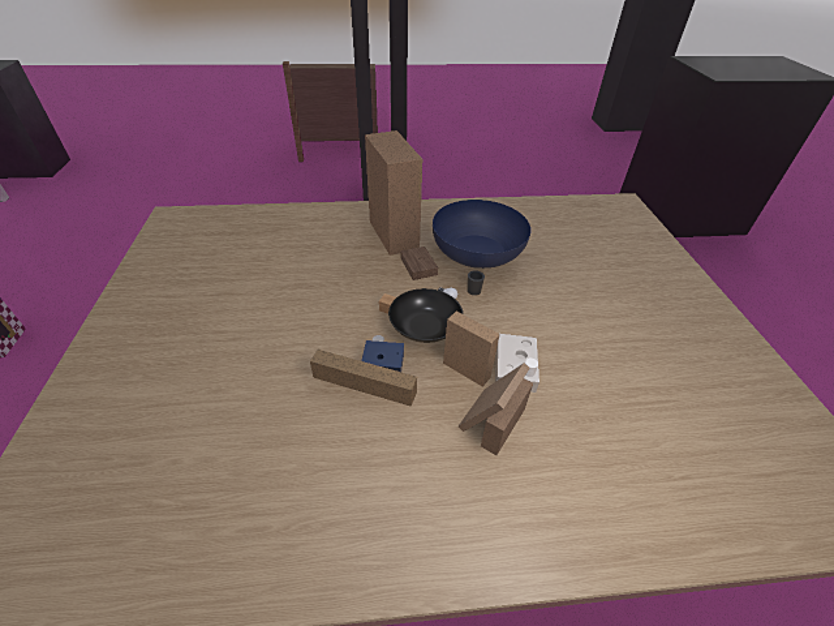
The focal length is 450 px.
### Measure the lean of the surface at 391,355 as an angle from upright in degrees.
90

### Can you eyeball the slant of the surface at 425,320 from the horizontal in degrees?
0

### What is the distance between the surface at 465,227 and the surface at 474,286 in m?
0.261

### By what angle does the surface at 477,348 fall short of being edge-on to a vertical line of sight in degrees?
0

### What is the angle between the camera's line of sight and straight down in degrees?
46

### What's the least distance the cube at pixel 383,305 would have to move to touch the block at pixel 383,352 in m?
0.108

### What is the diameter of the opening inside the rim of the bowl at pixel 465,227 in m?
0.240

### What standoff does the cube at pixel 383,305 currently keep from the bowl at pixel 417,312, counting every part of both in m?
0.009

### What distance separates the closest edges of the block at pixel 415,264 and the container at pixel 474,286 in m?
0.082

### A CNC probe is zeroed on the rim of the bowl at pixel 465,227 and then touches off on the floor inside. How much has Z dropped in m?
0.079

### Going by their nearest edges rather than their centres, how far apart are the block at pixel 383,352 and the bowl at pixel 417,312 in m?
0.014

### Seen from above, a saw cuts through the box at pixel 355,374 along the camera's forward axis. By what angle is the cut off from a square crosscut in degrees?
18

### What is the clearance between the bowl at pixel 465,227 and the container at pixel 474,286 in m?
0.023

